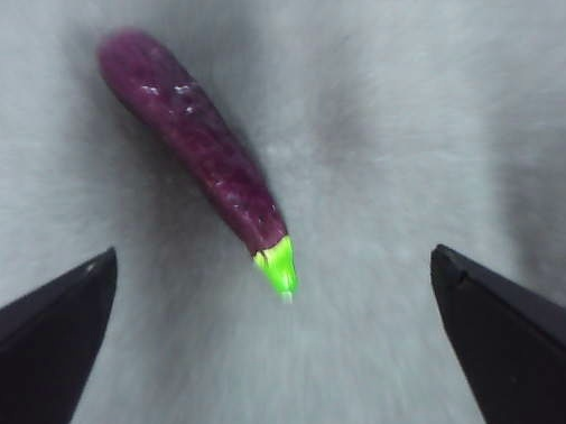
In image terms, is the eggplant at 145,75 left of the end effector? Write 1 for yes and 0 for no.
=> 1
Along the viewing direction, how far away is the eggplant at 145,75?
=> Depth: 0.283 meters.
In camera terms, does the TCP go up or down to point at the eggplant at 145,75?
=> Up, in the camera frame.
